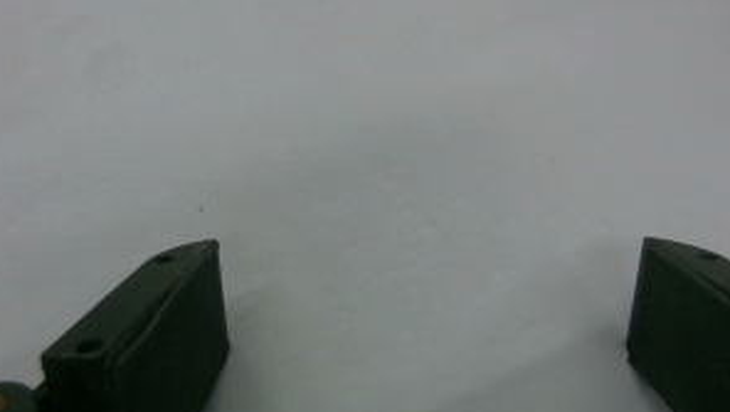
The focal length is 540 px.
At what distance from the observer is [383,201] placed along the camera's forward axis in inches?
5.68

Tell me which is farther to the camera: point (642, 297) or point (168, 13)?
point (168, 13)

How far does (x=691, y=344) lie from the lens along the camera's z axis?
0.082m

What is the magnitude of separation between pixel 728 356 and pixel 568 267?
0.061 m

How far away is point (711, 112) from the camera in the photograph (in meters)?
0.157

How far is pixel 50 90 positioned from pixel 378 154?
9.8cm

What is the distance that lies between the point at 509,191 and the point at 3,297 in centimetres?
13.0

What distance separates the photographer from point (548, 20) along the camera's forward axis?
0.176 m

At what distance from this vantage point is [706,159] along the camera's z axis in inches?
5.78

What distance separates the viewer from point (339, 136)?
0.504 ft

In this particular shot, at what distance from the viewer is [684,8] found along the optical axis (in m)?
0.178

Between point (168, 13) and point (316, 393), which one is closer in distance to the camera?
point (316, 393)

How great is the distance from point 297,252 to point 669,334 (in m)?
0.086

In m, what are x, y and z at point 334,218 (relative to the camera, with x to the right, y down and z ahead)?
(-0.008, 0.003, 0.139)

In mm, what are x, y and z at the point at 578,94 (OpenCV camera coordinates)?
(65, -33, 161)

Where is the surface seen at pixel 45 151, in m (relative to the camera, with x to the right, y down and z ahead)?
(-0.085, -0.014, 0.147)

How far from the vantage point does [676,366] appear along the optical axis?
0.086 meters

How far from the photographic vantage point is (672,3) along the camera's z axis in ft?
0.587

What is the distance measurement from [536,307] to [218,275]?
0.256 feet

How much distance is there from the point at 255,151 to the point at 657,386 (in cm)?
10.9

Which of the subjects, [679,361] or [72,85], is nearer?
[679,361]

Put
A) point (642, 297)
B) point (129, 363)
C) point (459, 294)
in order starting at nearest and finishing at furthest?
point (129, 363)
point (642, 297)
point (459, 294)

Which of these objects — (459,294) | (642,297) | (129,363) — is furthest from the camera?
(459,294)
